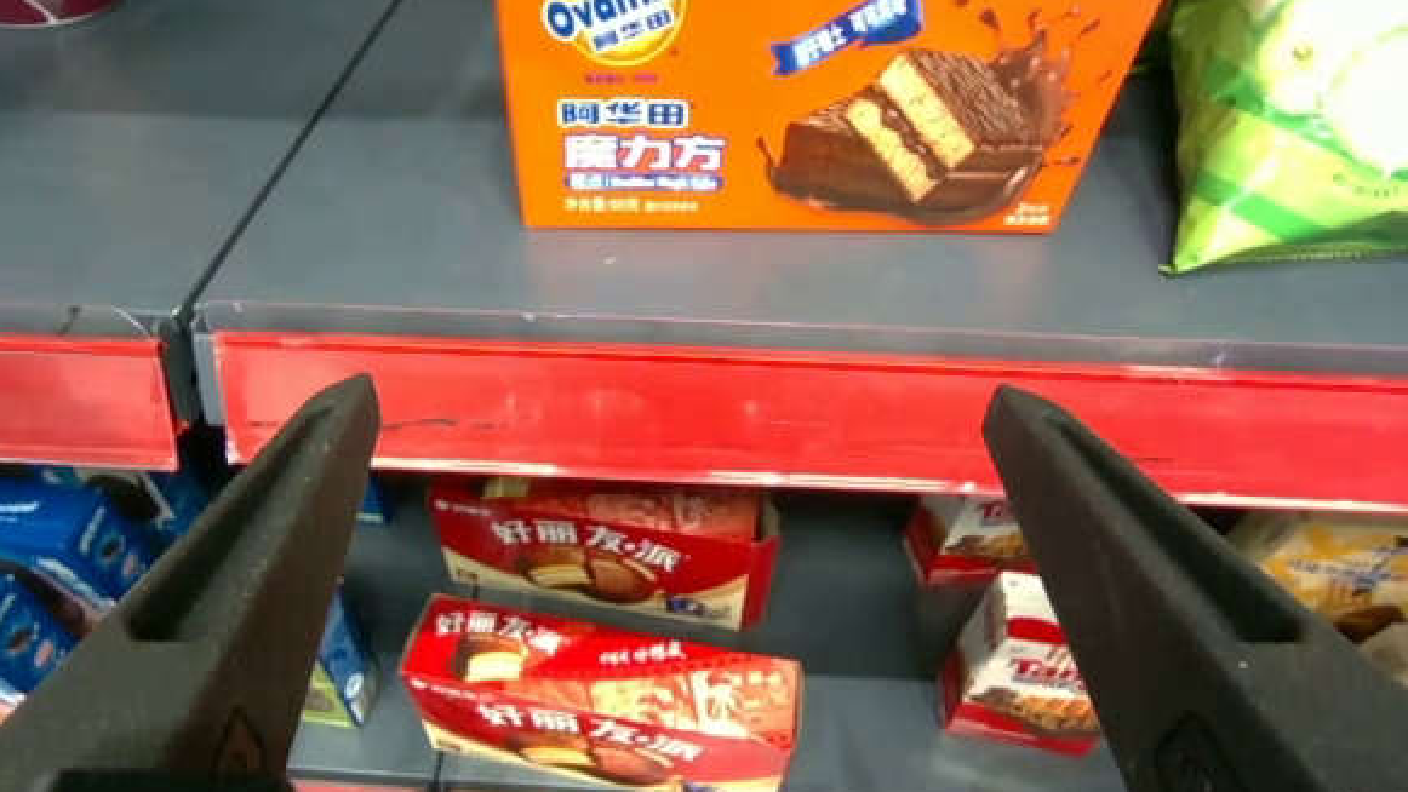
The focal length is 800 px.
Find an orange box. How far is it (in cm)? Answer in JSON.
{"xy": [830, 102], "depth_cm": 23.5}
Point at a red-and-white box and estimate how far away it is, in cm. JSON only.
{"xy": [1023, 657], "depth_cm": 49.6}
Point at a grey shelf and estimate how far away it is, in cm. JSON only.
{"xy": [345, 238], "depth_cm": 26.6}
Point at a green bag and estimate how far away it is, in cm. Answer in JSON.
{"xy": [1302, 127], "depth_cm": 23.4}
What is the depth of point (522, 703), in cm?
48.9
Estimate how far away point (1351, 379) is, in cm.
22.7
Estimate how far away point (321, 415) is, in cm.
10.6
